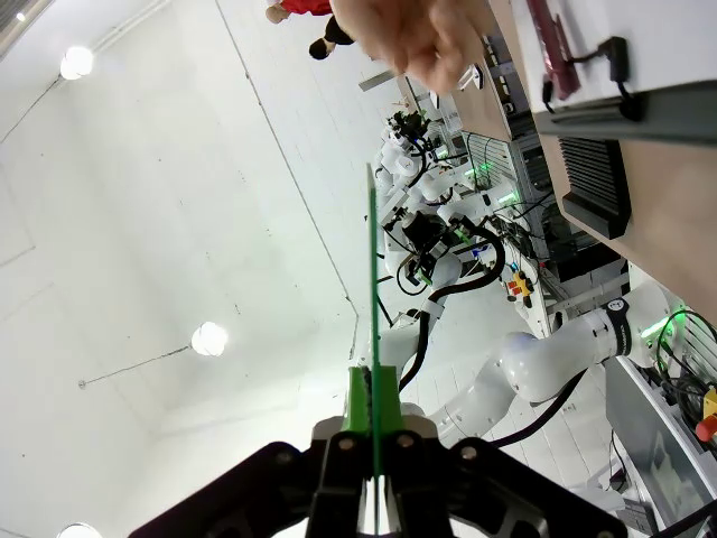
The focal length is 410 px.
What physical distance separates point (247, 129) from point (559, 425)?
4.73 m

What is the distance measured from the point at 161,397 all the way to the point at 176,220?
8.377 ft

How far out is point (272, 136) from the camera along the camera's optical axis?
4.85 metres

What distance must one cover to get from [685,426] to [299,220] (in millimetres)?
5081

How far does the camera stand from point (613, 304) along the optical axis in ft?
2.42

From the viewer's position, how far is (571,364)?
2.363 ft

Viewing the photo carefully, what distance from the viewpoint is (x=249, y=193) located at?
5.12m

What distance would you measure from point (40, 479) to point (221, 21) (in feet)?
18.94

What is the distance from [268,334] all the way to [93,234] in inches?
118.89

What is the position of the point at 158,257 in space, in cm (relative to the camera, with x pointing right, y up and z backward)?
(-289.5, 28.7, -530.6)

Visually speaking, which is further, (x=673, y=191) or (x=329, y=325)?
(x=329, y=325)

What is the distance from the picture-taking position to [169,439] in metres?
4.60

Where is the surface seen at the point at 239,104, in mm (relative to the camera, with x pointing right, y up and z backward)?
(-1524, 2180, -4626)

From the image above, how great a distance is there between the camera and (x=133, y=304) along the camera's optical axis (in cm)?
518.8

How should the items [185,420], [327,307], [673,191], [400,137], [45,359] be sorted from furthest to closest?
[327,307] > [185,420] > [45,359] > [400,137] > [673,191]

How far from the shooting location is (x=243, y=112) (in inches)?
184.13

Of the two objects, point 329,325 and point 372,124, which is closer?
point 372,124

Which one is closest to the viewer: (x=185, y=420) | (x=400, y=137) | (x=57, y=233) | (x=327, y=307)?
(x=400, y=137)

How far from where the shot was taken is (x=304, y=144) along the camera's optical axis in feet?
16.21

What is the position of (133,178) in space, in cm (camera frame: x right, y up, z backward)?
(-308.9, 134.6, -480.3)

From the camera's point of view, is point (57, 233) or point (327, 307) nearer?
point (57, 233)

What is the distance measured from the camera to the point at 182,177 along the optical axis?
193.18 inches

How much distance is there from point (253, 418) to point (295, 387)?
0.67 metres
